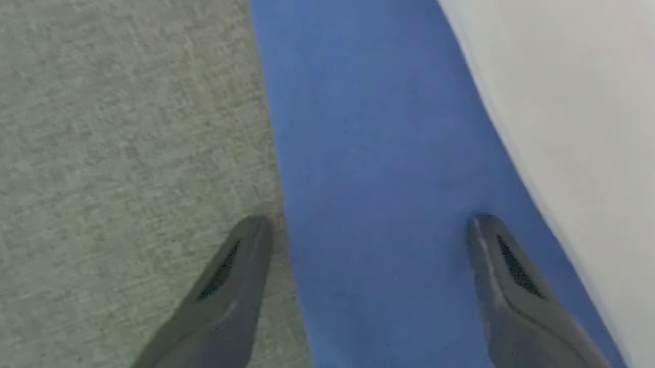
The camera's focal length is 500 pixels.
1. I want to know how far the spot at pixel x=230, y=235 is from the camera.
roughly 9.9 cm
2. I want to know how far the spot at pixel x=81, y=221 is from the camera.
roughly 10.7 cm
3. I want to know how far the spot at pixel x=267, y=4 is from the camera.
roughly 10.8 cm
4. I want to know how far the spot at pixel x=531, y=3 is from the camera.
roughly 10.3 cm
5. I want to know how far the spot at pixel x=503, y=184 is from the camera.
roughly 10.3 cm
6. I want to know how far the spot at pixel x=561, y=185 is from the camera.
roughly 10.1 cm
